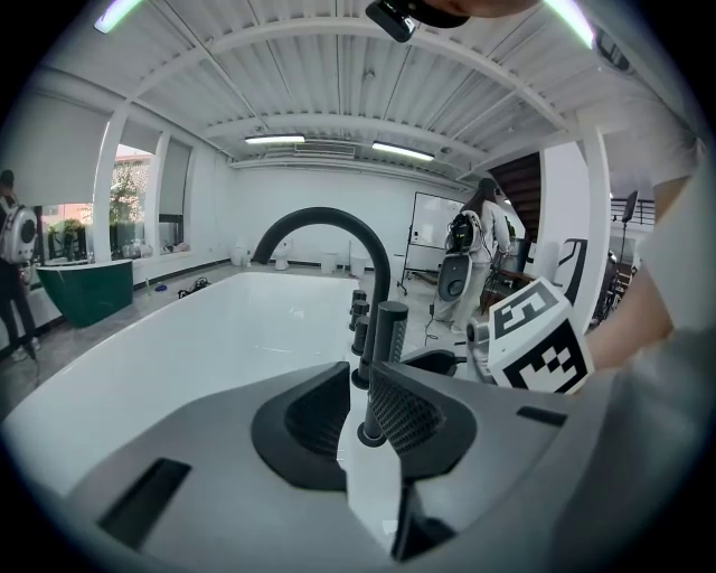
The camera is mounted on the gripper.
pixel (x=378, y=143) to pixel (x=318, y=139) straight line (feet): 4.3
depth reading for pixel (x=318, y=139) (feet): 9.1
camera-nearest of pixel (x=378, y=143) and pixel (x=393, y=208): pixel (x=378, y=143)
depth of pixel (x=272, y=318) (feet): 3.1
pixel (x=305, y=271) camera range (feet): 11.8
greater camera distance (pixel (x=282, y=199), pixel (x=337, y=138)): pixel (x=282, y=199)
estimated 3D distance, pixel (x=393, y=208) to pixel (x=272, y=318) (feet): 12.8
